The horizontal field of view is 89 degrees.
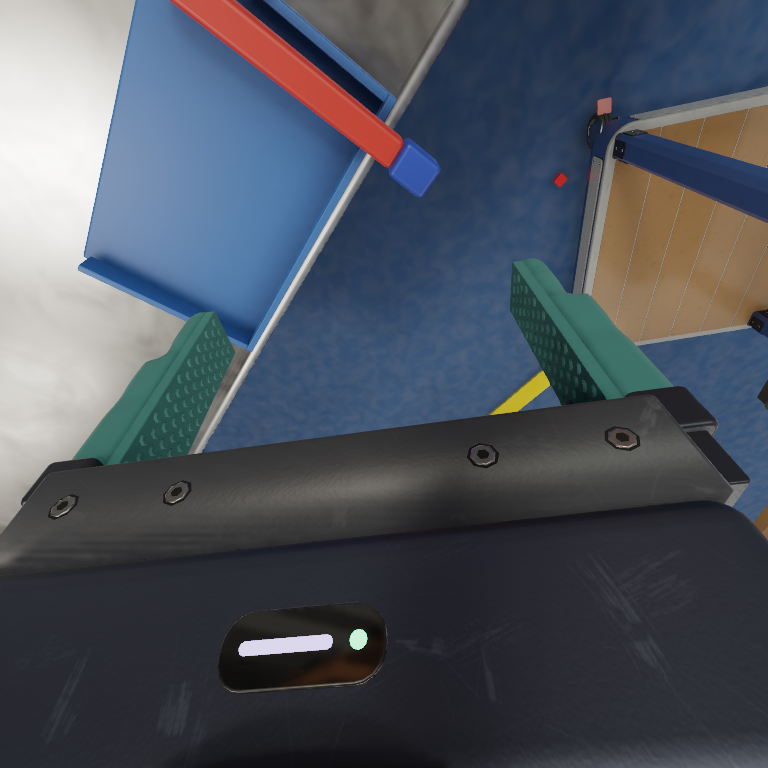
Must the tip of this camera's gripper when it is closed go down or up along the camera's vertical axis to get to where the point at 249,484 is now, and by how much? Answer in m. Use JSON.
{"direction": "down", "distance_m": 0.045}

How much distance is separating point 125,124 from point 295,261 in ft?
0.390

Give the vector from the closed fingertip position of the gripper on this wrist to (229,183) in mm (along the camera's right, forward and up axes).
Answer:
(-90, 98, 99)

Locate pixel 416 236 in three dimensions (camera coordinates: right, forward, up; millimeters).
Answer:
(94, 1127, 427)

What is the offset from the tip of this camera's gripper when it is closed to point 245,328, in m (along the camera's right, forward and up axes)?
(-0.105, 0.167, 0.017)

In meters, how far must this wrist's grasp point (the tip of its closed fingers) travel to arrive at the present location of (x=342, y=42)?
0.169

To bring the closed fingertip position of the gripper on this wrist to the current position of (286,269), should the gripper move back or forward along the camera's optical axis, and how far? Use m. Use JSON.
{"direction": "forward", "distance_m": 0.136}

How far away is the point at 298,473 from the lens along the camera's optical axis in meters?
0.064

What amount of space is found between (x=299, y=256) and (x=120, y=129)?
0.396 feet

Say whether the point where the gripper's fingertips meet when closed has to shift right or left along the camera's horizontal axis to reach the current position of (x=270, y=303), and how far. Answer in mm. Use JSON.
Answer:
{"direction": "left", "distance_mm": 80}

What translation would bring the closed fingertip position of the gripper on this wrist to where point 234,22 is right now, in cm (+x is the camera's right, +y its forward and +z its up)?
(-6.0, 2.6, 13.5)

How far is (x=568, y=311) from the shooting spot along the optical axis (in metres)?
0.107

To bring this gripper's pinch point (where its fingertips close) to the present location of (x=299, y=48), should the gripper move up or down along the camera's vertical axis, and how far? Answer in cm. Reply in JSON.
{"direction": "up", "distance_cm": 15.0}

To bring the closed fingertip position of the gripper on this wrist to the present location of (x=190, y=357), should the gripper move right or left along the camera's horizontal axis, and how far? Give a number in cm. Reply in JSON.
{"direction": "left", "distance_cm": 5.6}

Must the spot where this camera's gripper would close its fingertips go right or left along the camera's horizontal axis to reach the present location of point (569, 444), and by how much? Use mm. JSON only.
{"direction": "right", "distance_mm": 36}

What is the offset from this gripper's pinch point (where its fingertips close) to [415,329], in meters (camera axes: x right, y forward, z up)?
(0.116, 1.183, 0.158)

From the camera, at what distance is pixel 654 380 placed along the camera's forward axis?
83 millimetres

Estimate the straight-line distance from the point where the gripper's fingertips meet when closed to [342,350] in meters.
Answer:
1.242

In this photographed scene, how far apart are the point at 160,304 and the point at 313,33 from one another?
0.640 ft

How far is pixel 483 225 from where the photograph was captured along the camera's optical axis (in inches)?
43.80
